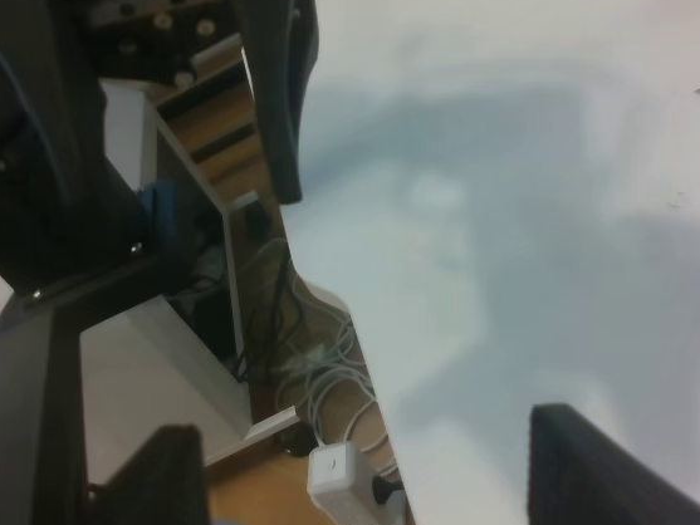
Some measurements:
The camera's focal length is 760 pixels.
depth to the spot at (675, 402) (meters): 0.300
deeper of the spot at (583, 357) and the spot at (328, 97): spot at (328, 97)
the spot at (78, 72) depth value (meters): 0.220
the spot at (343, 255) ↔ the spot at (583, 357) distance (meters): 0.154
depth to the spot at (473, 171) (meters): 0.436
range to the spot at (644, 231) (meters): 0.358
